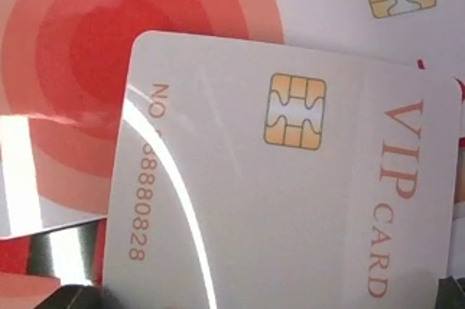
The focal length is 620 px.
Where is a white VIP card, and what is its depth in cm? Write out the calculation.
Pixel: (283, 178)
Edges: (108, 231), (448, 251)
Apparent size = √((448 − 108)² + (251 − 231)²) = 341 px
True size ≈ 5.2 cm
Depth = focal length × true size / apparent size = 620 × 5.2 / 341 = 9.5 cm
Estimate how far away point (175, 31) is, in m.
0.107
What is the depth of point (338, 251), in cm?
9.4
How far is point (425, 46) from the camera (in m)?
0.104
